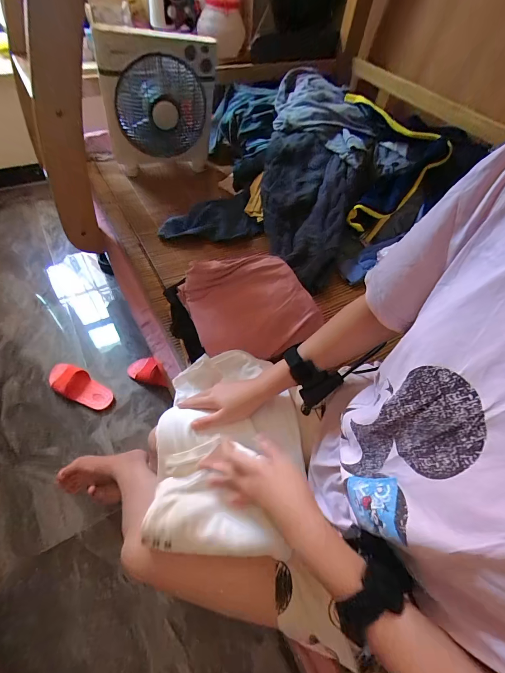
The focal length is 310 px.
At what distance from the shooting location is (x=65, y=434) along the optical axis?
3.003 ft

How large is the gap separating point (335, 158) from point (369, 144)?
0.129 meters

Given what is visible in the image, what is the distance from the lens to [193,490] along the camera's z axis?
1.371 feet

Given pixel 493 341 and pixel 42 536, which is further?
pixel 42 536

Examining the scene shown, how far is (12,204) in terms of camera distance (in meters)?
1.500

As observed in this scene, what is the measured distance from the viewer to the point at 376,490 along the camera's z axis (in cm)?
27.8

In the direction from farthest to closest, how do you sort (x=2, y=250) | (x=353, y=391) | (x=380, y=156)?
1. (x=2, y=250)
2. (x=380, y=156)
3. (x=353, y=391)

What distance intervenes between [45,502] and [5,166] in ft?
5.645

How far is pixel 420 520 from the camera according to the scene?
224mm

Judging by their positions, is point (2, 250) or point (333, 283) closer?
point (333, 283)

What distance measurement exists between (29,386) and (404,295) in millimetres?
1167

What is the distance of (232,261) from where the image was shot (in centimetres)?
65.2

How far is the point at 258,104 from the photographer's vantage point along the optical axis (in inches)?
41.86

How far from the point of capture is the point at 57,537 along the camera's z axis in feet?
2.633

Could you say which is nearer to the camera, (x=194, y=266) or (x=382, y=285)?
(x=382, y=285)

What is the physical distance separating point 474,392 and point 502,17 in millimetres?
1246

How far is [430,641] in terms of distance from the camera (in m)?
0.244

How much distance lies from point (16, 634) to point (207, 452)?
0.702 meters

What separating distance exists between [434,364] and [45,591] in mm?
958

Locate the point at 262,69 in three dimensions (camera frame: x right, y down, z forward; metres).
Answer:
(0.039, -1.029, 1.187)

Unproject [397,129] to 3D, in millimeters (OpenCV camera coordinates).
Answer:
(450, -644, 955)

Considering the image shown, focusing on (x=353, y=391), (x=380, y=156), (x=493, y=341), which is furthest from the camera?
(x=380, y=156)

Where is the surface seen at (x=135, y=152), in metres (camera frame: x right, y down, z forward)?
(-0.394, -0.622, 1.041)
